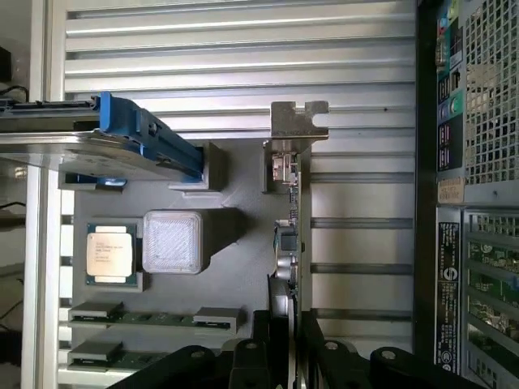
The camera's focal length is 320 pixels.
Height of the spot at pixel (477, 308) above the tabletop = 3.8 cm
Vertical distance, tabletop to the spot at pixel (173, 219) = 14.6 cm
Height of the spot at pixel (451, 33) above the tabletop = 4.7 cm
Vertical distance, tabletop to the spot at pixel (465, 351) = 2.3 cm
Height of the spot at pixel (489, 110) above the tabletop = 8.8 cm
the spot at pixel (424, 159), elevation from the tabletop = 2.1 cm
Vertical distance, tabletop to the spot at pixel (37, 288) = 0.0 cm
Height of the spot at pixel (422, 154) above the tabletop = 2.1 cm
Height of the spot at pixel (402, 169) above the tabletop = 0.0 cm
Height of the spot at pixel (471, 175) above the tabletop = 6.9 cm
